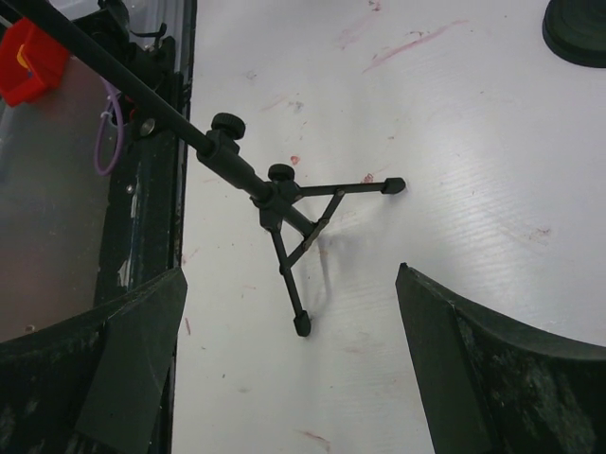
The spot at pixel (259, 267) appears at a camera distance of 38 cm.
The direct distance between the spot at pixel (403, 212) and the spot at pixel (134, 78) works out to 24 cm.
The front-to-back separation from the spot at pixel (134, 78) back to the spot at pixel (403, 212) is 16 cm.
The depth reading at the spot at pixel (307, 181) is 39 cm.
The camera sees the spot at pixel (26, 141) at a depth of 75 cm.
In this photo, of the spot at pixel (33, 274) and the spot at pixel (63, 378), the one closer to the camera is the spot at pixel (63, 378).
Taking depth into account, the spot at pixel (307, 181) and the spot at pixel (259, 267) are 10 cm apart.
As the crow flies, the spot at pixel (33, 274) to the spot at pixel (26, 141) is 34 cm.
